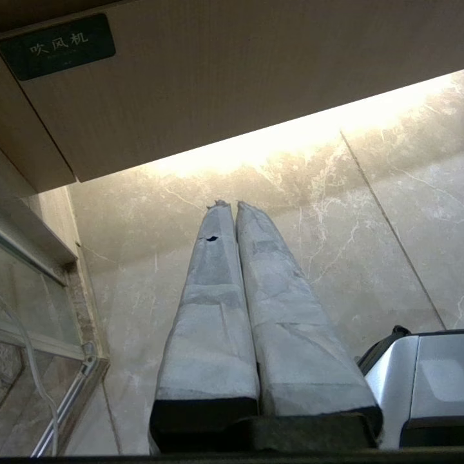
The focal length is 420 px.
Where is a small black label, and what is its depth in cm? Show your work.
Location: (43, 52)
Edges: (7, 61), (111, 33)
Size in the image = √((111 - 7)² + (61 - 33)²) = 108 px
Physical size ≈ 9.7 cm
Depth = focal length · physical size / size in the image = 420 · 9.7 / 108 = 37.7 cm
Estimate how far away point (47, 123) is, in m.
0.469
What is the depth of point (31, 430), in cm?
64.9
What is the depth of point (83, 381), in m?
0.657
